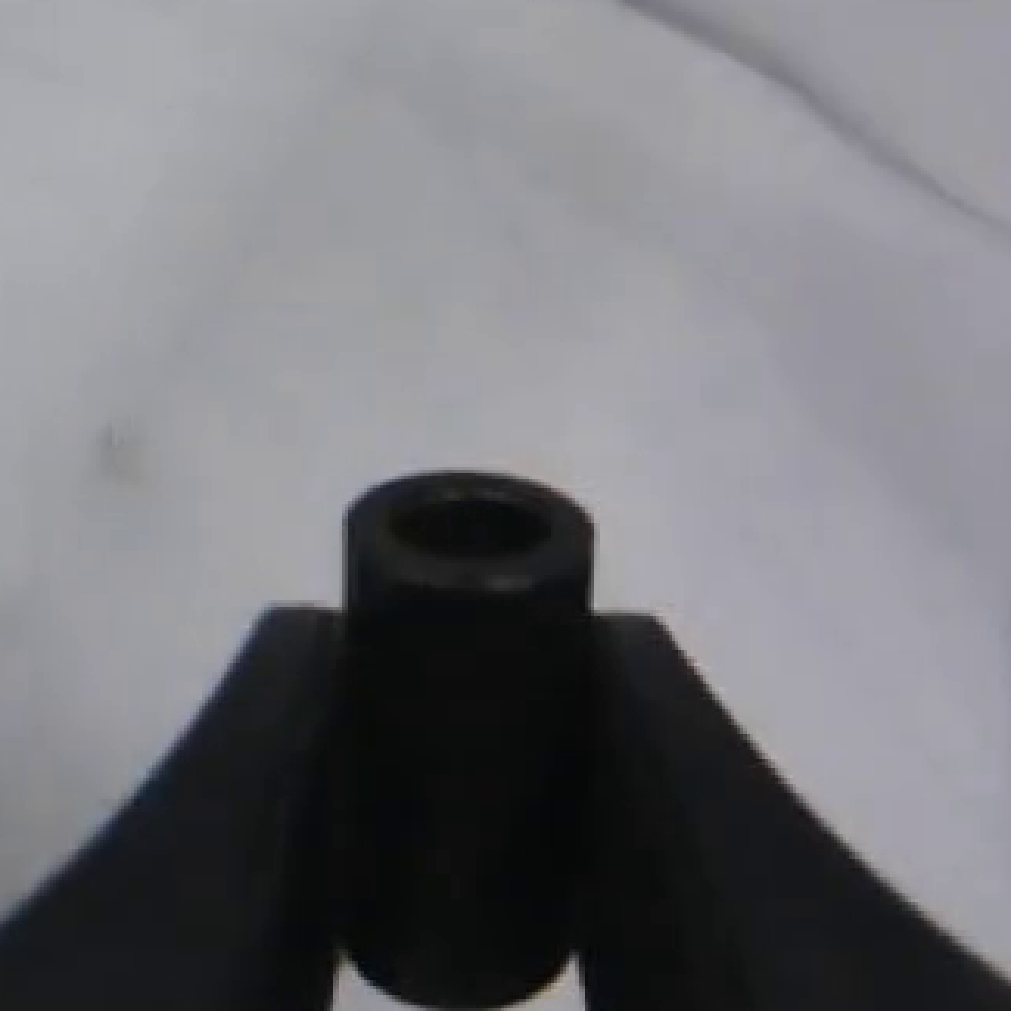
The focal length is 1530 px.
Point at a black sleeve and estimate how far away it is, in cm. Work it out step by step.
Pixel: (465, 763)
Edge pixels: (448, 1009), (481, 474)
Size in the image = √((481 − 448)² + (1009 − 474)²) = 536 px
Actual size ≈ 3.6 cm
Depth = focal length × actual size / size in the image = 1530 × 3.6 / 536 = 10.3 cm
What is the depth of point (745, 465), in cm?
50.9
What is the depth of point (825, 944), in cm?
7.3
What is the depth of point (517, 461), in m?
0.469
